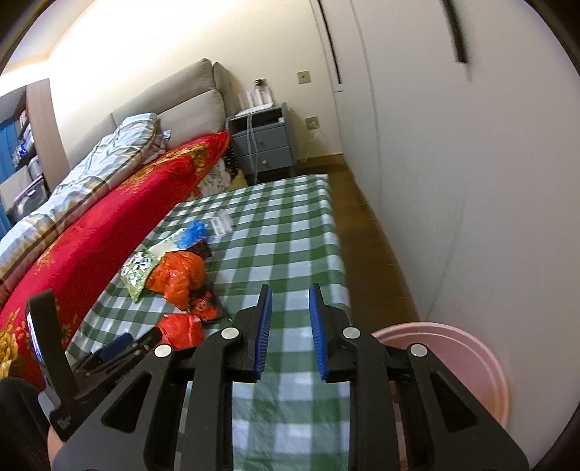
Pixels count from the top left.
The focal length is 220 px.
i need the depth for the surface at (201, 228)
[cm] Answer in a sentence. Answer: In camera coordinates, the surface at (201, 228) has a depth of 42.6 centimetres.
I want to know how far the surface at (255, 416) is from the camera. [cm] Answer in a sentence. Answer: The surface at (255, 416) has a depth from the camera of 16.3 centimetres.
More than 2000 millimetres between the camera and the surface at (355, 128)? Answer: no
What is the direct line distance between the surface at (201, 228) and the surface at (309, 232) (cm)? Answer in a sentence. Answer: As the crow flies, the surface at (201, 228) to the surface at (309, 232) is 21.7 centimetres.
